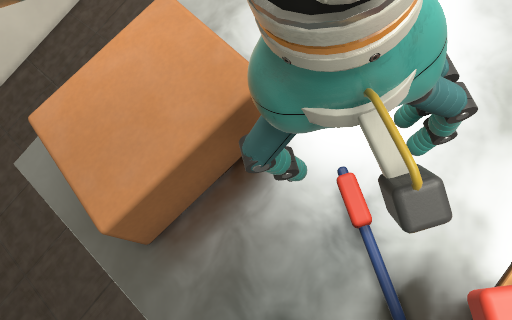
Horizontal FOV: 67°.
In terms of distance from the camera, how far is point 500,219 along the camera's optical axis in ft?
1.05

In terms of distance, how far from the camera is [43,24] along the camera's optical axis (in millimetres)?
1820

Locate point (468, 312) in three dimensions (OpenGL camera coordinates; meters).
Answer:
(0.169, -0.121, -0.305)

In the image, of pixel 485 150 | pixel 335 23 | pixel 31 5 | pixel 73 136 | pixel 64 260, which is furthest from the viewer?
pixel 31 5

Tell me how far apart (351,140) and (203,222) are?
0.17 metres

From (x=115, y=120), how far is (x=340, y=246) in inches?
9.46

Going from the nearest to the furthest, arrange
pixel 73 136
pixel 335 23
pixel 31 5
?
pixel 335 23 < pixel 73 136 < pixel 31 5

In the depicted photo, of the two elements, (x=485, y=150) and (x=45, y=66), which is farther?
(x=45, y=66)

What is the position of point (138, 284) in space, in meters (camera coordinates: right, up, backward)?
(-0.119, -0.126, -0.390)

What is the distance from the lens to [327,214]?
0.36m

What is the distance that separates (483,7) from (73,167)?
1.417 feet

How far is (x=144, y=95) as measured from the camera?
1.200ft

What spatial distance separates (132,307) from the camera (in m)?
1.28

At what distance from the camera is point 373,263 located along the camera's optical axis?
0.33m

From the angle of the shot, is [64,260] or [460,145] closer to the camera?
[460,145]

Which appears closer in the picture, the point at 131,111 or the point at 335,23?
the point at 335,23

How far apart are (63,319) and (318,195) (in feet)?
4.33

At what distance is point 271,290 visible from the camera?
13.87 inches

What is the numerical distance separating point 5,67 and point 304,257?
1960 mm

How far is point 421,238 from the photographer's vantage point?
33.3 cm

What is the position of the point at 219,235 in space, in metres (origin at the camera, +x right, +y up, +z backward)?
(-0.036, -0.075, -0.384)

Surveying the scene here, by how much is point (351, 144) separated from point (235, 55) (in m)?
0.14

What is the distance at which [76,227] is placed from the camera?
1.420 ft
